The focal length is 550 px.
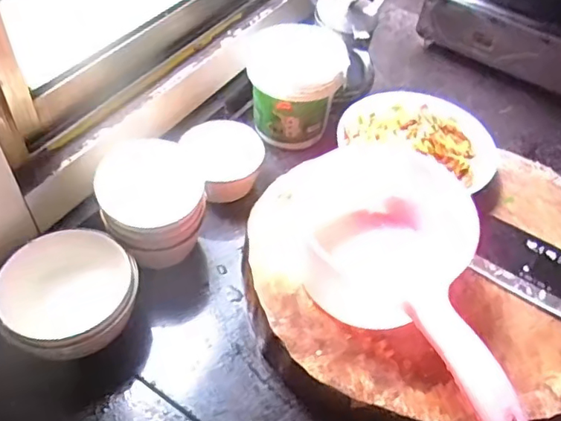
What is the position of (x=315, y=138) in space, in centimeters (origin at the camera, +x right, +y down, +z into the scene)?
(4.9, -10.3, 78.2)

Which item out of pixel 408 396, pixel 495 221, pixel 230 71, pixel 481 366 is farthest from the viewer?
pixel 230 71

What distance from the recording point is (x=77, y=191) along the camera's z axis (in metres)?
0.613

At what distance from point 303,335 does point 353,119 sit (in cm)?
29.5

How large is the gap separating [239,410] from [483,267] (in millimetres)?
296

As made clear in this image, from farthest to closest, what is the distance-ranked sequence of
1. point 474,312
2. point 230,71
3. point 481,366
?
point 230,71, point 474,312, point 481,366

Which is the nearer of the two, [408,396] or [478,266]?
[408,396]

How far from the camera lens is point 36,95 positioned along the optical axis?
1.893 feet

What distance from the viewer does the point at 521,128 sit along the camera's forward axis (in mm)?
837

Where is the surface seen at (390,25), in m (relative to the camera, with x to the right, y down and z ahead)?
(0.201, -0.339, 1.003)

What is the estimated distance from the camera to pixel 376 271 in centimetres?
54.6

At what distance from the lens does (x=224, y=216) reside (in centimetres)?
70.0

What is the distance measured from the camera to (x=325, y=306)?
540 mm

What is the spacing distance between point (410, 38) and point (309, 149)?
14.10 inches

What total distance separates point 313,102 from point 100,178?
29.9cm

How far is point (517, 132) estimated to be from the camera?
0.834m

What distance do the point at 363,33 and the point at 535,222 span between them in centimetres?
33.5

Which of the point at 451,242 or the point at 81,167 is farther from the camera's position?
the point at 81,167

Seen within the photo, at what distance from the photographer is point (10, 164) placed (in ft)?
1.770

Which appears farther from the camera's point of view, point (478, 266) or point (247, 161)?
point (247, 161)

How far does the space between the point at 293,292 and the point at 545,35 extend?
0.605 m

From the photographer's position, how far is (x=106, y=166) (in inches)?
22.69

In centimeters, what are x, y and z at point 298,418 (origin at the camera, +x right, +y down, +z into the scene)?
(1.8, 20.7, 54.5)
